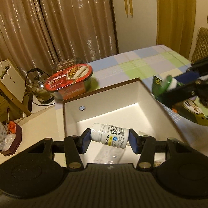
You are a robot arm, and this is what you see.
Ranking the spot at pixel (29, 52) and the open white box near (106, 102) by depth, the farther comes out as the spot at pixel (29, 52).
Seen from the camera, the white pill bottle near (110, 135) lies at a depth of 0.138 m.
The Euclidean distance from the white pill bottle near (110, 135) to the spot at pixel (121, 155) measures 0.202 m.
